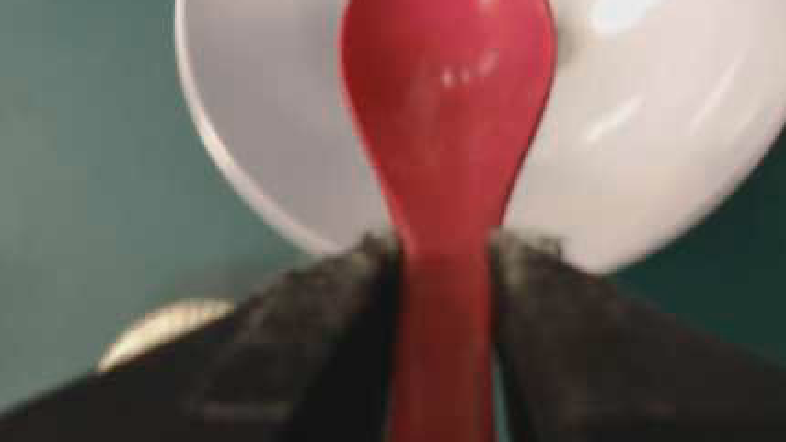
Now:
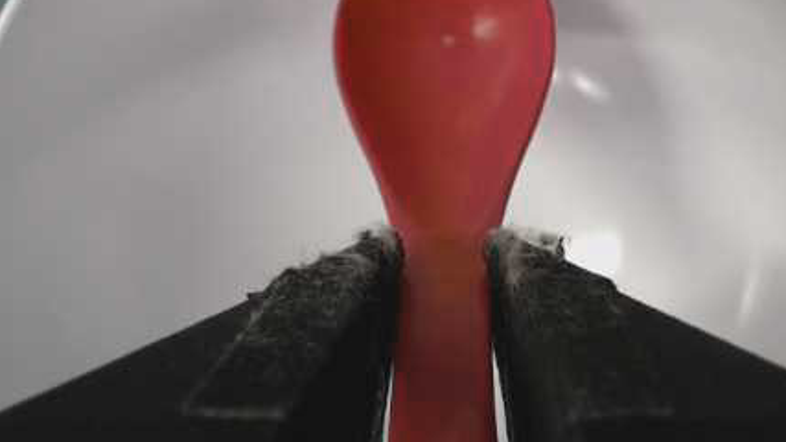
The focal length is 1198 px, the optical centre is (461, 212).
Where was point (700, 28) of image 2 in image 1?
out of view
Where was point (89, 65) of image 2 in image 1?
out of view
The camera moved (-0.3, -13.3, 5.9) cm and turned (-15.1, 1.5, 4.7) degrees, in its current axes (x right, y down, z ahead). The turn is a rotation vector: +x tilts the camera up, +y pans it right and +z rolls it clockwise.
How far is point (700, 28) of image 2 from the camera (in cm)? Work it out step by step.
Match in image 1: out of view, so can't triangulate
Estimated depth ≈ 23.0 cm
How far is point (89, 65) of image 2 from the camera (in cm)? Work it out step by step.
Match in image 1: out of view, so can't triangulate
Estimated depth ≈ 23.0 cm
